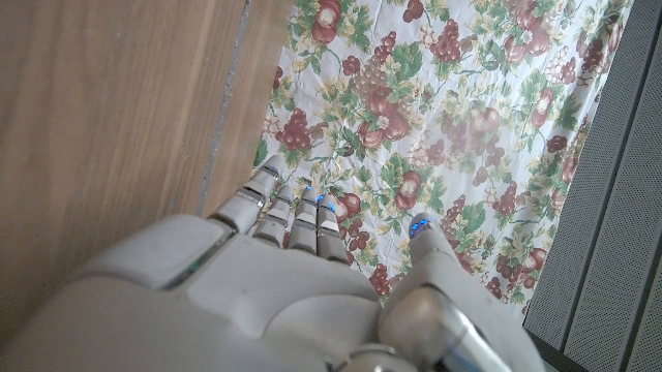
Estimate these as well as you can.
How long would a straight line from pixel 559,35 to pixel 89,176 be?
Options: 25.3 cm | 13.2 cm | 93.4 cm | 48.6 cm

93.4 cm

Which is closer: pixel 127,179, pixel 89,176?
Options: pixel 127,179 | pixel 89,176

pixel 89,176

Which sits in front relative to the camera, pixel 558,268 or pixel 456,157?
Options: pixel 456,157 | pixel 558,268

pixel 456,157

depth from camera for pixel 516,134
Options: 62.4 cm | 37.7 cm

62.4 cm

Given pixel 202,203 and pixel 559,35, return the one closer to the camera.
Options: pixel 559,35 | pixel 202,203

pixel 202,203

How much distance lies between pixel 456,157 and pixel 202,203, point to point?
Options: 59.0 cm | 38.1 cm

59.0 cm

